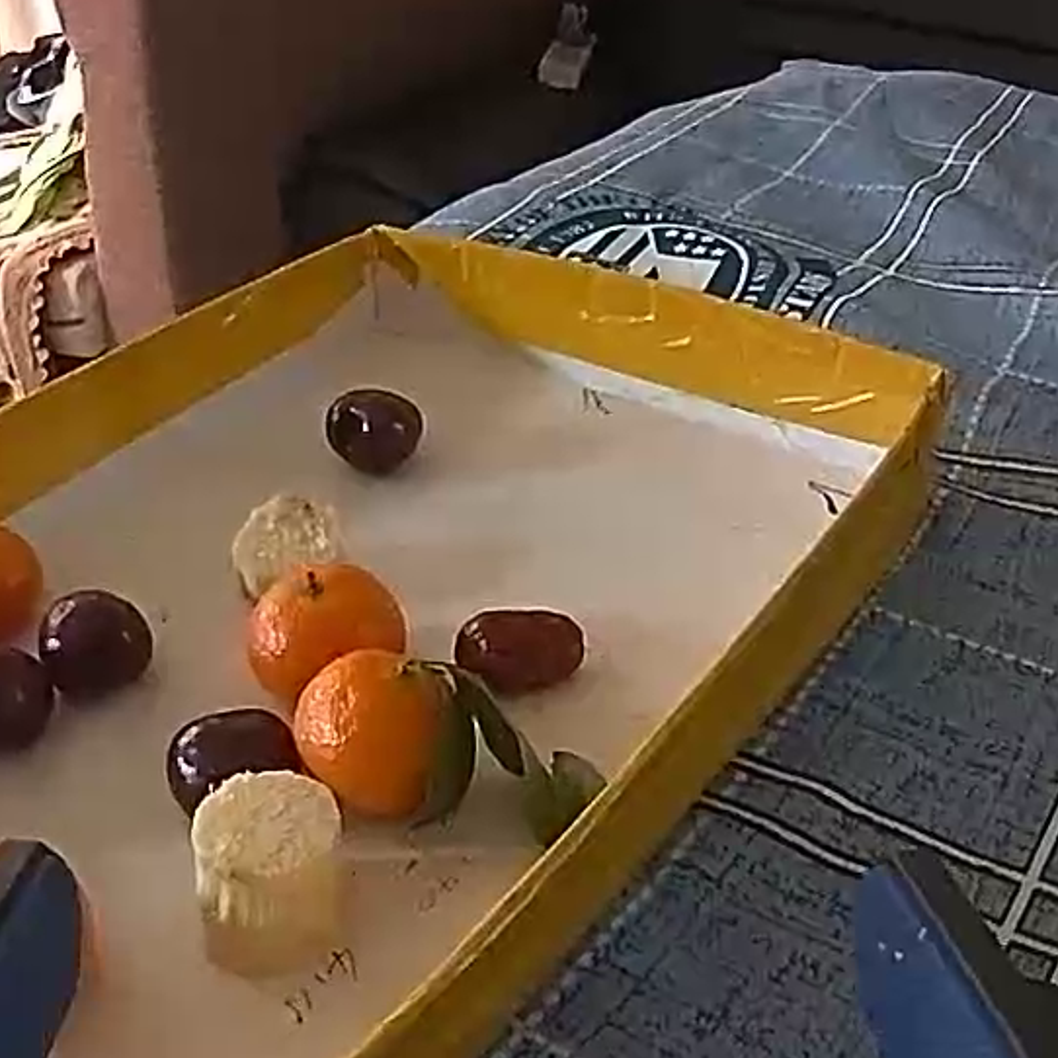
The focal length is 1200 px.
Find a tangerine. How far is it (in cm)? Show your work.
Pixel: (323, 611)
Endpoints: (247, 655), (389, 592)
Apparent size = √((389 − 247)² + (655 − 592)²) = 155 px
True size ≈ 3.7 cm
Distance from the camera = focal length × true size / apparent size = 1200 × 3.7 / 155 = 28.6 cm
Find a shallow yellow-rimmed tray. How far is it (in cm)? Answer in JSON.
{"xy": [680, 471], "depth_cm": 36.7}
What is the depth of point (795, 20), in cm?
151.6
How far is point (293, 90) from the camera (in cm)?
144.5
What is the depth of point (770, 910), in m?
0.233
